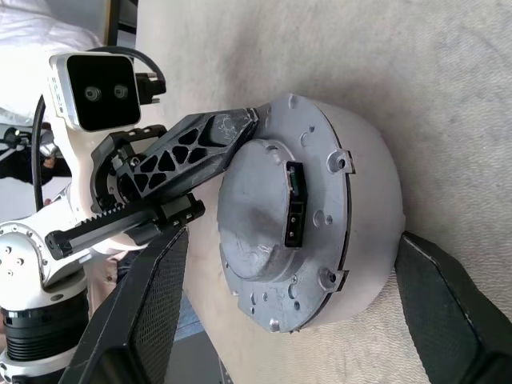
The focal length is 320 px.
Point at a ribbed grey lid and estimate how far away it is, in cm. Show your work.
Location: (272, 216)
Endpoints: (276, 332), (340, 109)
Apparent size = sqrt((340 - 276)^2 + (332 - 109)^2) = 232 px
Physical size ≈ 8.1 cm
Depth = focal length * physical size / apparent size = 320 * 8.1 / 232 = 11.2 cm
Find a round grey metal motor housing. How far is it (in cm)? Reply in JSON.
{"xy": [321, 233], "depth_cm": 9.5}
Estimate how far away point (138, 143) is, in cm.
16.4
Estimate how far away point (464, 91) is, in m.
0.09
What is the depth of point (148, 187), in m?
0.15
